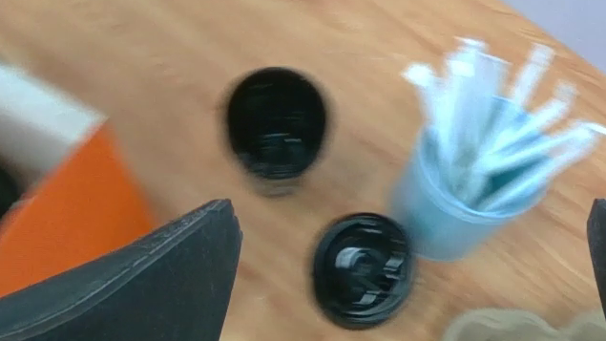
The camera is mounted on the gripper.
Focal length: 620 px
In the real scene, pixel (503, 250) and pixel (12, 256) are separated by 44 centimeters, point to point.
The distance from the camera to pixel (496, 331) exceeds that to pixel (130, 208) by 8 centimeters.
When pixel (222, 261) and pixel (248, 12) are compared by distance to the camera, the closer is pixel (222, 261).
